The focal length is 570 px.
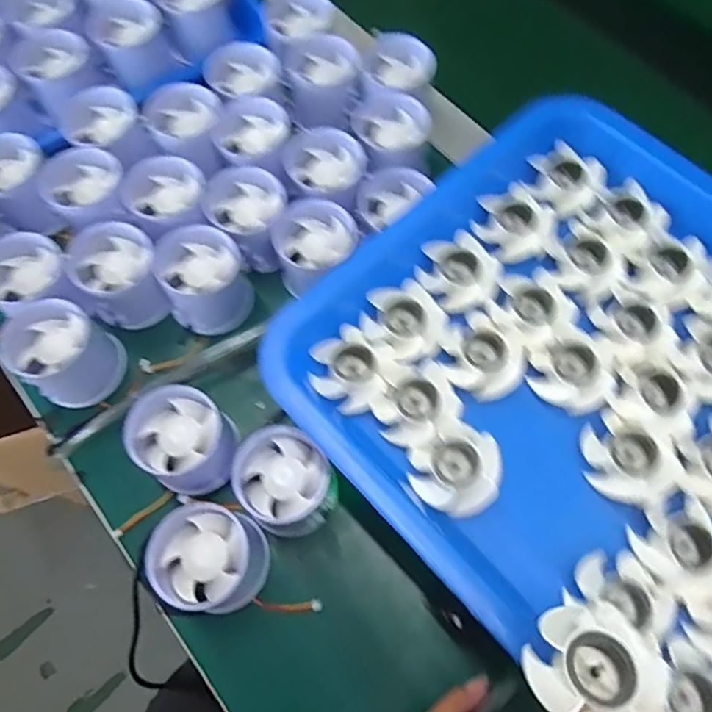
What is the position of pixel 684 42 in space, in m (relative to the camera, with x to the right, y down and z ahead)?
(0.567, -0.541, 0.976)

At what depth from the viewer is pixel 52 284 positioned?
0.367 m

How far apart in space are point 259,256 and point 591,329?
0.223 metres

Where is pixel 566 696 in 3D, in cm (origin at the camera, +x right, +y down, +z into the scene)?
(6.9, 11.1, 18.8)

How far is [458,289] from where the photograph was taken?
318 millimetres

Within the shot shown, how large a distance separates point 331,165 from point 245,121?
73mm

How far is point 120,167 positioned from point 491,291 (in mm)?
271

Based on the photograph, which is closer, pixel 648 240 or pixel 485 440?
pixel 485 440

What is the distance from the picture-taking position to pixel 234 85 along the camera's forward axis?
0.436 m

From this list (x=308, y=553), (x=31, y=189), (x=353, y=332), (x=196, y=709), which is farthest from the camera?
(x=196, y=709)

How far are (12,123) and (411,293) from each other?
1.103 feet

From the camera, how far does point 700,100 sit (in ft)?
3.321

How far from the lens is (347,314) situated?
1.036 feet

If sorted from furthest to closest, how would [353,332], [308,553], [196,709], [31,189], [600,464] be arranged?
[196,709], [31,189], [308,553], [353,332], [600,464]

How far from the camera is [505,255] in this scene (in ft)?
1.092

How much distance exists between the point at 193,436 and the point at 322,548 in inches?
4.09

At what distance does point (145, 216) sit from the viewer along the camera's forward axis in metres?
0.388

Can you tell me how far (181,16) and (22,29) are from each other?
4.63 inches

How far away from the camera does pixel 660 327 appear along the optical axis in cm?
30.2

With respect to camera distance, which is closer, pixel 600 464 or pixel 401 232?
pixel 600 464

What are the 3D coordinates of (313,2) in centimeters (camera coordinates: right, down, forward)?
(-3.3, -27.6, 44.6)

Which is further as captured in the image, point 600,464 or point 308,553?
point 308,553

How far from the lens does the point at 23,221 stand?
0.400 meters
